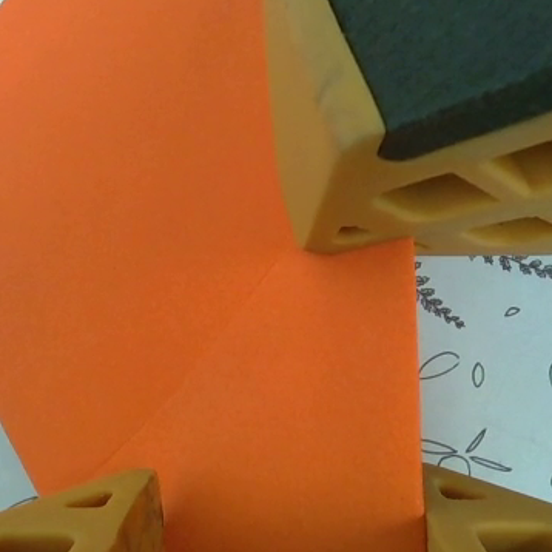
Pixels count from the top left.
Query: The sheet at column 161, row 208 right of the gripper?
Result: no
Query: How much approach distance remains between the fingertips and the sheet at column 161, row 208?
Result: 3.7 cm
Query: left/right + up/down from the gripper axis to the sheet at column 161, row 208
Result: left 2.1 cm; up 3.4 cm
